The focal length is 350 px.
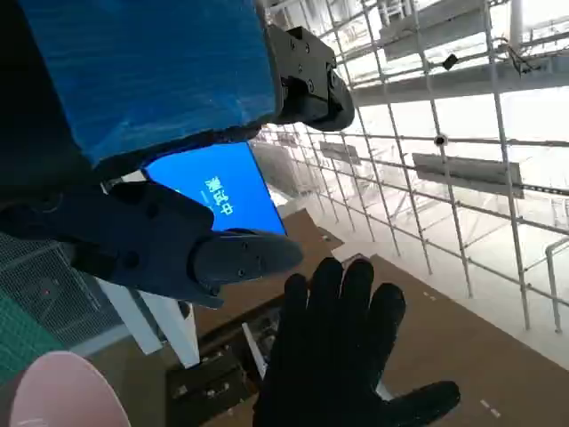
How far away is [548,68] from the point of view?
2.06 metres

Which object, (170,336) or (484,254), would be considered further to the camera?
(484,254)

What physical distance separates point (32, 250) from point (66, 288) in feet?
0.58

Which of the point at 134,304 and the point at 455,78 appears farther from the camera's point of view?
the point at 455,78

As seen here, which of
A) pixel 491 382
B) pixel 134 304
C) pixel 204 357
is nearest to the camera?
pixel 134 304

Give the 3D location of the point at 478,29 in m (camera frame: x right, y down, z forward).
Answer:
(1.367, -1.301, 2.415)

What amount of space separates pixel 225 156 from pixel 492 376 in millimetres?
2298

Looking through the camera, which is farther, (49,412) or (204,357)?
(204,357)

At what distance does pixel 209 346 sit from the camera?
3234mm

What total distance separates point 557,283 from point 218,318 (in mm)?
2982

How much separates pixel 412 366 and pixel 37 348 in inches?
101.11

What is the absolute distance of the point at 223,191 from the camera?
1239mm

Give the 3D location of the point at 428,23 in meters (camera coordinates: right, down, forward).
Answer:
(1.170, -1.545, 2.776)

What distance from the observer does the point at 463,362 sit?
243.6cm

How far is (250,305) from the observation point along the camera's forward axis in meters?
3.53

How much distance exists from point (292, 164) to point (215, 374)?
3728 mm

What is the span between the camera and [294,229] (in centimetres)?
433.7

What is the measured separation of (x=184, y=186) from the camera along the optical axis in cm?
118.7

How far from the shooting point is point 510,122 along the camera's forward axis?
267.4 cm

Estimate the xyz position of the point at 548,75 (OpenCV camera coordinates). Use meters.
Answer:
(1.591, -0.845, 2.075)

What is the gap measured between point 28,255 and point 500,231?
3.58 m

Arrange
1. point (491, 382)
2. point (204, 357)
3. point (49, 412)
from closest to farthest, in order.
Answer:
point (49, 412), point (491, 382), point (204, 357)

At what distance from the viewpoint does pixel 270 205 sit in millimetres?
1315
